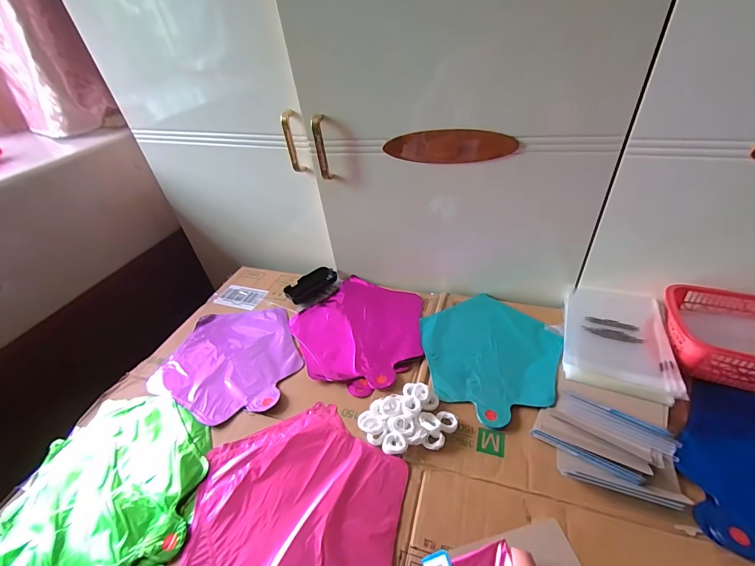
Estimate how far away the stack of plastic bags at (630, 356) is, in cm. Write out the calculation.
Edges: (562, 368), (679, 369)
Physical size ≈ 17.8 cm
Apparent size = sqrt((679 - 562)^2 + (369 - 368)^2) = 117 px
Focal length ≈ 350 px
Depth = focal length * physical size / apparent size = 350 * 17.8 / 117 = 53.2 cm
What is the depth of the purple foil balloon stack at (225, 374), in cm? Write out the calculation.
Edges: (159, 367), (302, 367)
Physical size ≈ 24.2 cm
Apparent size = 302 - 159 = 143 px
Depth = focal length * physical size / apparent size = 350 * 24.2 / 143 = 59.2 cm
